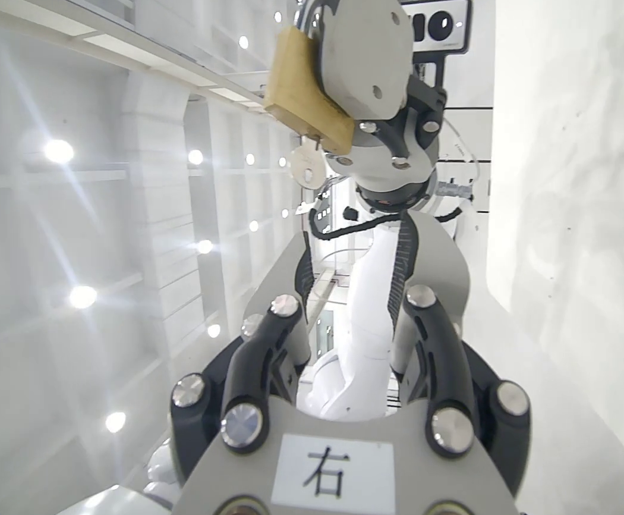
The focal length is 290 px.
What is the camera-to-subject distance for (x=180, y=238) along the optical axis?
14.086 feet

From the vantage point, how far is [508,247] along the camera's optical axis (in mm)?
414

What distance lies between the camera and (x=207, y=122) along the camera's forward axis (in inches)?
178.44

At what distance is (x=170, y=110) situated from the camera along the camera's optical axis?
380.9 cm

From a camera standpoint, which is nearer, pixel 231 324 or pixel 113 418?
pixel 113 418

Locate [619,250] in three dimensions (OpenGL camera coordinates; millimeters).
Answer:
(247, 4, -198)

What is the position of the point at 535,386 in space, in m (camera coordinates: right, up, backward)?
(1.195, -0.693, -1.439)

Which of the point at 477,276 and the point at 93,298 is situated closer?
the point at 477,276

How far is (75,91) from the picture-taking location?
9.636ft

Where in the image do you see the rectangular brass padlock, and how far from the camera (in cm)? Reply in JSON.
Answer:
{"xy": [303, 94], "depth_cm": 11.3}

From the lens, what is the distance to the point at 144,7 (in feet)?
10.125

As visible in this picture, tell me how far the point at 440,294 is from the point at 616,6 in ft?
0.983

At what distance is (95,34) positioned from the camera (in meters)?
2.421

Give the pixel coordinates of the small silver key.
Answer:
(308,167)

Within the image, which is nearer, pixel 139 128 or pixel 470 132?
pixel 470 132

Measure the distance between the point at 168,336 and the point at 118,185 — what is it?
214.5cm

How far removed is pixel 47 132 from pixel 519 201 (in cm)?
385.4

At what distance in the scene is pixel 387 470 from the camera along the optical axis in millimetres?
59

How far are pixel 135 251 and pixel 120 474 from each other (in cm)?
277.4
